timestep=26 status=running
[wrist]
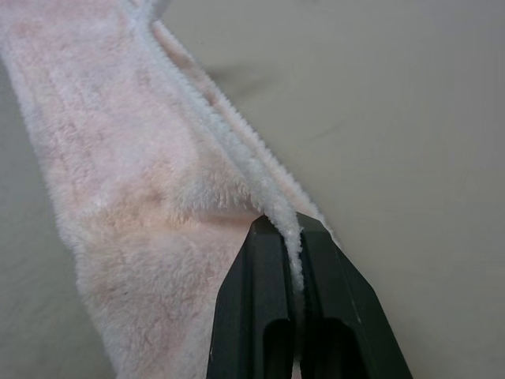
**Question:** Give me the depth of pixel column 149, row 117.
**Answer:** About 14 centimetres

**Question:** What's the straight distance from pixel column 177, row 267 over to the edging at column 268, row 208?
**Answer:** About 4 centimetres

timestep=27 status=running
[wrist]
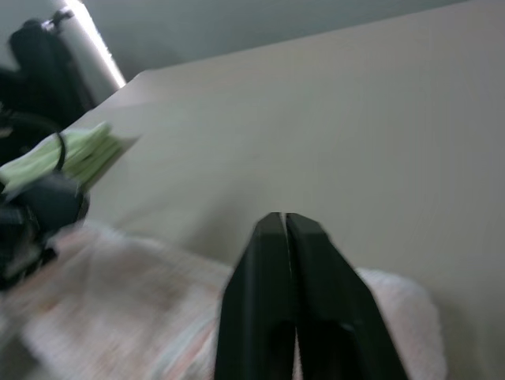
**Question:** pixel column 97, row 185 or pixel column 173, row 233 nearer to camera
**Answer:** Pixel column 173, row 233

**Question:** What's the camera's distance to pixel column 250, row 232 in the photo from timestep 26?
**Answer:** About 7 centimetres

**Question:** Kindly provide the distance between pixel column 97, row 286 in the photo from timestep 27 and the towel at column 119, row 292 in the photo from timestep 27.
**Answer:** About 3 centimetres

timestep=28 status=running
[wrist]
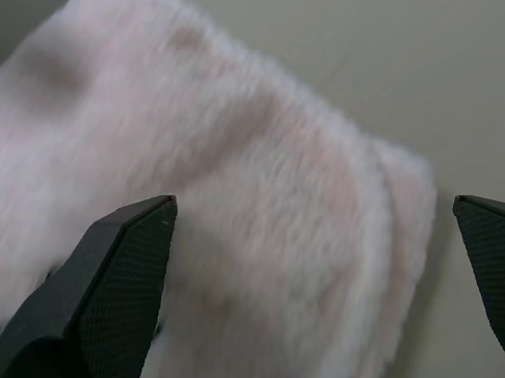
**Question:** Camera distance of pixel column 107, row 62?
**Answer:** About 14 centimetres

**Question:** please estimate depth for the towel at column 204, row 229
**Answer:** About 11 centimetres

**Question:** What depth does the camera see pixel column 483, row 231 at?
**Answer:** About 9 centimetres

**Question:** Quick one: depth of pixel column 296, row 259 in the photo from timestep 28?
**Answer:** About 11 centimetres

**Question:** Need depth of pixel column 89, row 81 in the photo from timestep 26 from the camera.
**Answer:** About 16 centimetres

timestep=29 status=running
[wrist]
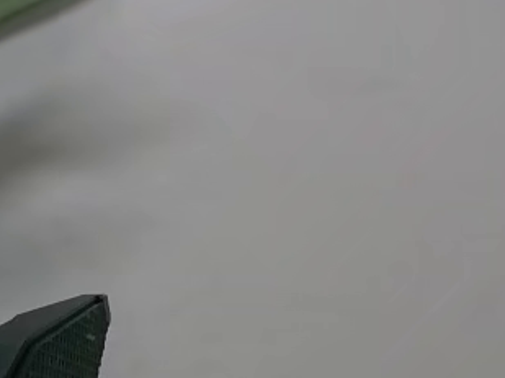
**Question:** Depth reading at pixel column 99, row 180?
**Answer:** About 28 centimetres

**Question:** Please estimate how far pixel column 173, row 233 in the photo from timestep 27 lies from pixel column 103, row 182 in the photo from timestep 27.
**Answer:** About 20 centimetres

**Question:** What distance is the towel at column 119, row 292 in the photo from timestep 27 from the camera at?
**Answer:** About 24 centimetres

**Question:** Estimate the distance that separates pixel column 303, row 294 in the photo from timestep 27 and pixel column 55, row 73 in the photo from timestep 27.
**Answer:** About 103 centimetres

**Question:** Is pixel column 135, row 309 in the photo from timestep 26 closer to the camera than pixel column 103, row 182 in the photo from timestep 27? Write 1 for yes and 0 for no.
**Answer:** 1

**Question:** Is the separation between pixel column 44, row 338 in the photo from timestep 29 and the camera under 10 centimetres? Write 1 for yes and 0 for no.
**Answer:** 1

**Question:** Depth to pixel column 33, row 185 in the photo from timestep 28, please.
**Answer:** About 12 centimetres

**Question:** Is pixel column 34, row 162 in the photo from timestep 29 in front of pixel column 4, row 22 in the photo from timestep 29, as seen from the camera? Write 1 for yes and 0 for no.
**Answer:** 1

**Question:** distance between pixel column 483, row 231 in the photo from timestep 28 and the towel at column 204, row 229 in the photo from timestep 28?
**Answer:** About 7 centimetres

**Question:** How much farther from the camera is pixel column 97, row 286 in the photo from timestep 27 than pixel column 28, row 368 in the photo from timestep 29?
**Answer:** 19 centimetres

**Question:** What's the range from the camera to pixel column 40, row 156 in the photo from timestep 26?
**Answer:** About 15 centimetres

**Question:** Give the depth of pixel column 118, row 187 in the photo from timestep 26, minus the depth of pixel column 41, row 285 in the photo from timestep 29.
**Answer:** -11 centimetres

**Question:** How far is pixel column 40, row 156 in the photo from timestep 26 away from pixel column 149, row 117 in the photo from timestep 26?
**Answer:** About 6 centimetres

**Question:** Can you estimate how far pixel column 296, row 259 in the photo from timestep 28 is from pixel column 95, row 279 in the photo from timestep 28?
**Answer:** About 6 centimetres

